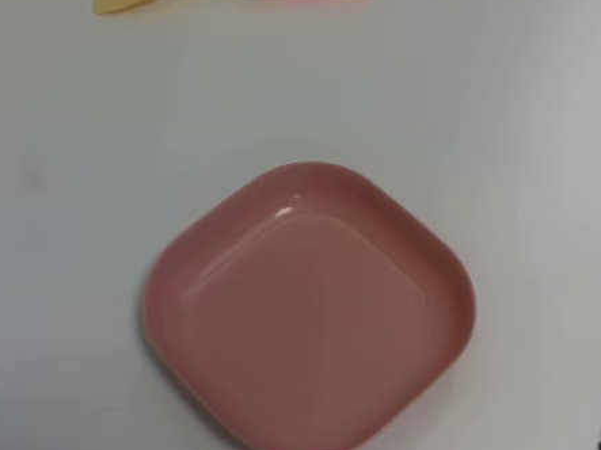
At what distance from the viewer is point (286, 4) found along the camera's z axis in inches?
20.33

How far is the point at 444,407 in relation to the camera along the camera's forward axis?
37.7 cm

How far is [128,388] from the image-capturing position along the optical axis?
1.256ft

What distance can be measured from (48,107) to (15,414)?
185 millimetres

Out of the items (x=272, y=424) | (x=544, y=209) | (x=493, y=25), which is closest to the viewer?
(x=272, y=424)

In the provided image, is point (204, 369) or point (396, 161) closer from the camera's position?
point (204, 369)

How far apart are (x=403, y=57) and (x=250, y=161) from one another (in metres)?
0.118

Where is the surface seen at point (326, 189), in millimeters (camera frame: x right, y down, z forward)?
(13, -19, 426)

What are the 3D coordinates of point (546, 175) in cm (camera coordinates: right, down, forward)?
(13.0, -2.7, 44.4)

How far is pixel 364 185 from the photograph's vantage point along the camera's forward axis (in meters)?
0.419

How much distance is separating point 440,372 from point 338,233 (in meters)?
0.089

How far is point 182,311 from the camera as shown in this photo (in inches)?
15.67

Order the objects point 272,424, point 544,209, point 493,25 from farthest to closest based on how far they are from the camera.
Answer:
point 493,25
point 544,209
point 272,424

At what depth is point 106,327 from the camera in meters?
0.400

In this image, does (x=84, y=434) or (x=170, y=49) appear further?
(x=170, y=49)

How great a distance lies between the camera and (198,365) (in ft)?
1.260

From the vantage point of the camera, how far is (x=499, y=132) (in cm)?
46.0

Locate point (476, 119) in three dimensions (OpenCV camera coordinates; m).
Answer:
(0.099, -0.059, 0.465)

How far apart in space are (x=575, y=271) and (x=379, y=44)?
0.180 meters

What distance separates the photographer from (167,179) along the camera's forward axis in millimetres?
447

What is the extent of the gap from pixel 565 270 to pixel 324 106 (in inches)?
6.21

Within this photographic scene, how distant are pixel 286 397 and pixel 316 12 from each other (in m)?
0.253

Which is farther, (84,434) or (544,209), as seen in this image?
(544,209)
